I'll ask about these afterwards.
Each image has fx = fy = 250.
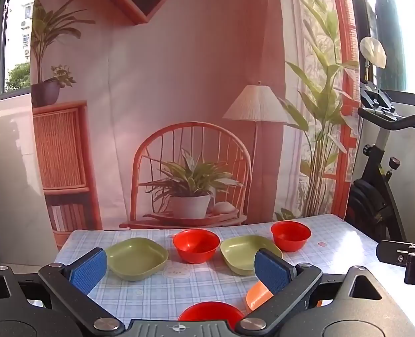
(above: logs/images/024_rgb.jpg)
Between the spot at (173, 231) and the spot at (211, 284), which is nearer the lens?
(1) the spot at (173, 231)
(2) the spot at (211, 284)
2
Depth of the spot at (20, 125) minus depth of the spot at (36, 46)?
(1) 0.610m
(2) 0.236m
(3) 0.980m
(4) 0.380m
4
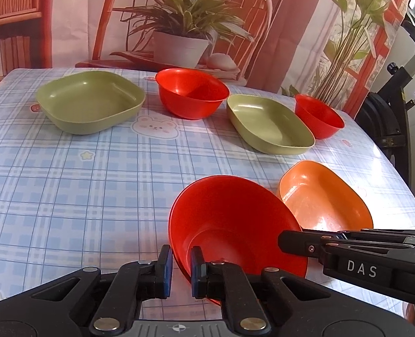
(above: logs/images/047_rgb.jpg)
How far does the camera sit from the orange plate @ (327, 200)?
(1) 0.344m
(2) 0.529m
1
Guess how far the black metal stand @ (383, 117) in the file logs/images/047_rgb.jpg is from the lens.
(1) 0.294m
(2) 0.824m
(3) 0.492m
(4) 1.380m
2
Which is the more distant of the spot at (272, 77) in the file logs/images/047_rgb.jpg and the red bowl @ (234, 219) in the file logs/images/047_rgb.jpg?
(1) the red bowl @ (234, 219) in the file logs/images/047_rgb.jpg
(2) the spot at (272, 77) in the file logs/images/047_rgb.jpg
2
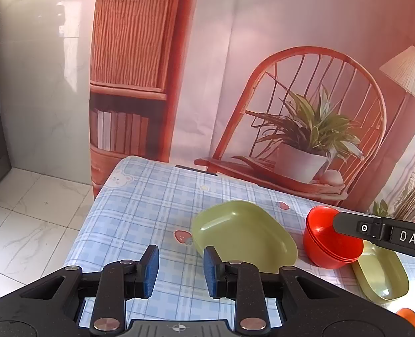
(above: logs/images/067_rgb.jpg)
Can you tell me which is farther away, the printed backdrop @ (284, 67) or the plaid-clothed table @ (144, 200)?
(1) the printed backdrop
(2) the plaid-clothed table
1
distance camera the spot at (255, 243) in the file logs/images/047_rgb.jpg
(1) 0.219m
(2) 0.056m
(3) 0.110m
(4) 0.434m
1
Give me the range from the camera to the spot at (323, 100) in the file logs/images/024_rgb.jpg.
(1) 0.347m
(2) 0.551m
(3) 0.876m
3
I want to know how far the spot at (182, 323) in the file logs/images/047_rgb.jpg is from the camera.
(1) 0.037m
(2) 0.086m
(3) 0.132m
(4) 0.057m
4
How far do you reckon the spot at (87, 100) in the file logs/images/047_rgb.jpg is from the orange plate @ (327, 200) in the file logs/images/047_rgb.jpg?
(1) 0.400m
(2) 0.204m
1
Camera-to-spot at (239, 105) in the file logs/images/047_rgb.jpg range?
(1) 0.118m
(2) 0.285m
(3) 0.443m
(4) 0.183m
3
